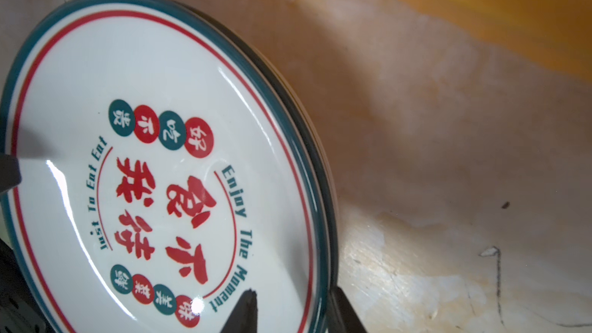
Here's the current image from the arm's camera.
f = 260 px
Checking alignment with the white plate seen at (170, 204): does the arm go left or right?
Relative to the end effector, the white plate seen at (170, 204) falls on the left.
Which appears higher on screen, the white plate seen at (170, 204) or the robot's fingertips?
The white plate seen at (170, 204) is higher in the picture.
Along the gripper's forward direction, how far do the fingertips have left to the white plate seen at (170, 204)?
The approach-axis offset between the TCP and the white plate seen at (170, 204) is 4.9 cm.
